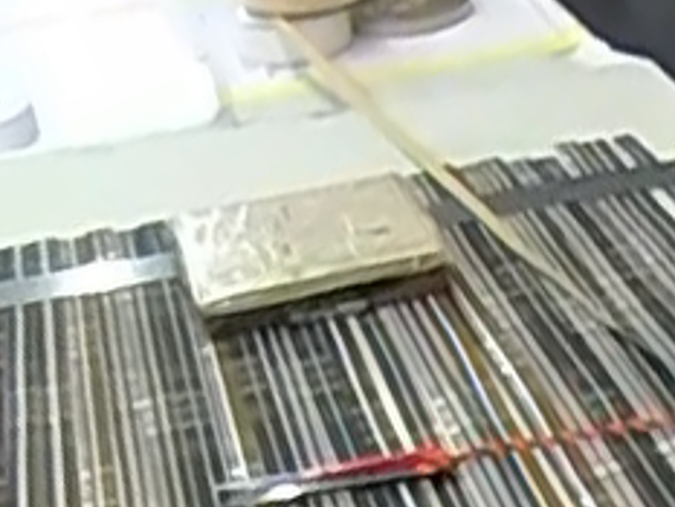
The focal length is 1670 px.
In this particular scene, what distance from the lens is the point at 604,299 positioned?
36.09 inches

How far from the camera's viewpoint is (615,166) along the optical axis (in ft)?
3.518

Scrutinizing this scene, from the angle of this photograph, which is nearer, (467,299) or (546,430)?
(546,430)

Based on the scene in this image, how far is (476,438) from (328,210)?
0.717 ft

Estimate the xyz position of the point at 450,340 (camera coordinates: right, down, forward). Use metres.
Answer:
(0.060, 0.046, 0.882)

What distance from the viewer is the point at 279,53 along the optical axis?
134.0cm

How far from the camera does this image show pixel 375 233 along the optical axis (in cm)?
94.1

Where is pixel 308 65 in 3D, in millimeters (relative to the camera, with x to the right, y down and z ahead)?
(-23, -152, 1347)

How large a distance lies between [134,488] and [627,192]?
392 mm

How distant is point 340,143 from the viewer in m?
1.184

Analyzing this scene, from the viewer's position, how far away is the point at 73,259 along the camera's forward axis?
101.3 centimetres

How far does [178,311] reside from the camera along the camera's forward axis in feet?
3.095

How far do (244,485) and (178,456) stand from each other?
45 millimetres

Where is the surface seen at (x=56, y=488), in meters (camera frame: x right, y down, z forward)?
(-0.132, 0.110, 0.794)

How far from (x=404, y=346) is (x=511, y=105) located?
14.75 inches

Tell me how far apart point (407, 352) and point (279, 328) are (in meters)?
0.076

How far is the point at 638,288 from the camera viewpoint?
36.34 inches

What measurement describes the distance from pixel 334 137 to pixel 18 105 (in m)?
0.228

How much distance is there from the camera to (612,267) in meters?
0.948

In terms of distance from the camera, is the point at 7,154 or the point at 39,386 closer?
the point at 39,386

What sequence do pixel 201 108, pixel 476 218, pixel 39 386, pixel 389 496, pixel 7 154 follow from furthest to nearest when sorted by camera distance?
pixel 201 108
pixel 7 154
pixel 476 218
pixel 39 386
pixel 389 496

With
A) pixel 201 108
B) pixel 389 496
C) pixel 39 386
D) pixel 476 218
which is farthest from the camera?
pixel 201 108

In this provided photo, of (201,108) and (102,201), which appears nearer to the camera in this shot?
(102,201)
